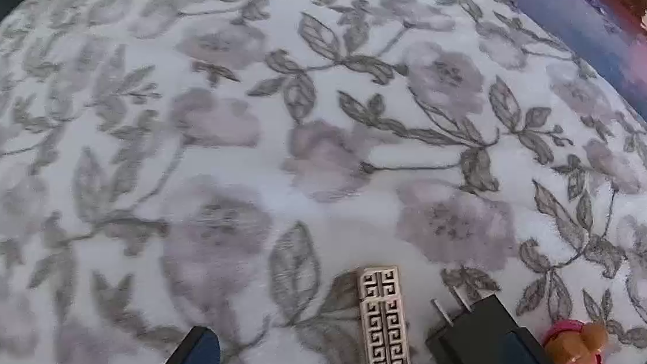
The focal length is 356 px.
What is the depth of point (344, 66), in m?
0.232
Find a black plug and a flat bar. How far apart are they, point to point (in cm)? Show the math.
Black plug: at (461, 348), depth ≈ 15.5 cm
Flat bar: at (387, 348), depth ≈ 16.2 cm
Difference in the image plane ≈ 3.4 cm
Depth difference = 16.2 − 15.5 = 0.7 cm
Distance = √(difference in the image plane² + depth difference²) = √(3.4² + 0.7²) = 3.5 cm
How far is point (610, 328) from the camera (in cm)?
19.3
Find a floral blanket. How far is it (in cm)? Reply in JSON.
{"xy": [185, 123], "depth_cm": 20.2}
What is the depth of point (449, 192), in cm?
20.4
